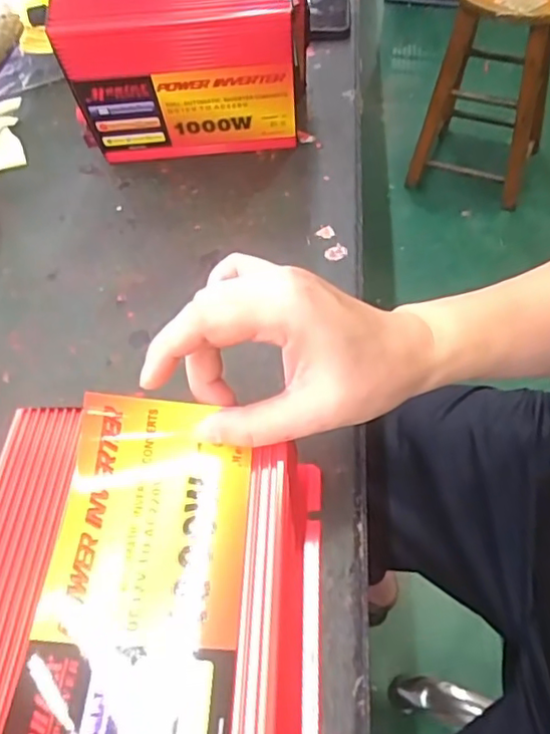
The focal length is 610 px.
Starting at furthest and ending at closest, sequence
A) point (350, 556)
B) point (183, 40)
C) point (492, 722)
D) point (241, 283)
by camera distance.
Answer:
point (492, 722) > point (183, 40) > point (350, 556) > point (241, 283)

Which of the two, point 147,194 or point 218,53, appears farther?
point 147,194

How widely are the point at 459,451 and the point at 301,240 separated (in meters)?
0.23

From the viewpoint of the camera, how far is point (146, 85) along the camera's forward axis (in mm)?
443

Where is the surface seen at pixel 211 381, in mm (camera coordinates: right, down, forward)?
(-31, 6, 299)

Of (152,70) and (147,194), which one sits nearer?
(152,70)

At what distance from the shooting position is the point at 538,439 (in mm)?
501

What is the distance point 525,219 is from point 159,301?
120.6 centimetres

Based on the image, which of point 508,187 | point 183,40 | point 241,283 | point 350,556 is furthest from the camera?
point 508,187

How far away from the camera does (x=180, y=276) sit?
45.5cm

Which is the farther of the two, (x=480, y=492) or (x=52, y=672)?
(x=480, y=492)

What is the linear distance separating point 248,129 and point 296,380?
0.961 feet

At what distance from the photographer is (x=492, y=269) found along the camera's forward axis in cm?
135.5

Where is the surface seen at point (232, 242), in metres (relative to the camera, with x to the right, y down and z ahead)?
(-0.033, -0.096, 0.465)

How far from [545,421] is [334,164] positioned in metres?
0.28

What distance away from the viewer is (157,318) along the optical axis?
43.5cm

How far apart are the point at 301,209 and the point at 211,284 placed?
192mm

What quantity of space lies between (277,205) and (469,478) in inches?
11.00

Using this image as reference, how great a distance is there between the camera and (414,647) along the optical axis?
37.93 inches

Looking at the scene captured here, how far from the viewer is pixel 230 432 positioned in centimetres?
28.8

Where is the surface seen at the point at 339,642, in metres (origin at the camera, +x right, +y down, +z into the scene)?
(0.032, 0.133, 0.313)

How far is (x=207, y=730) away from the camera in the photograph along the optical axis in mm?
242

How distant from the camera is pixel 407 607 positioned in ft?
3.21
